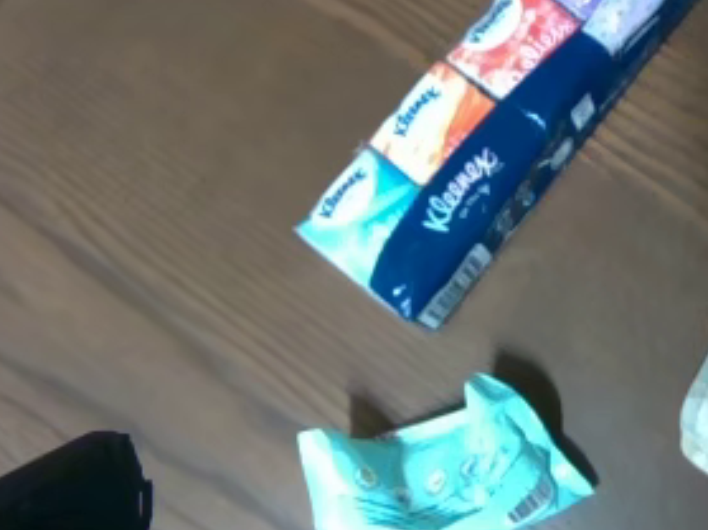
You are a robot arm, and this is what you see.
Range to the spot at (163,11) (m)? 0.511 m
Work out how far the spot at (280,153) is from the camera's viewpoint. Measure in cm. 47.2 cm
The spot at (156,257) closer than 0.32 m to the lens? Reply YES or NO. NO
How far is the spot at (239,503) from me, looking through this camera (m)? 0.447 m
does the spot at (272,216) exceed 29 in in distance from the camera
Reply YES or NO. NO
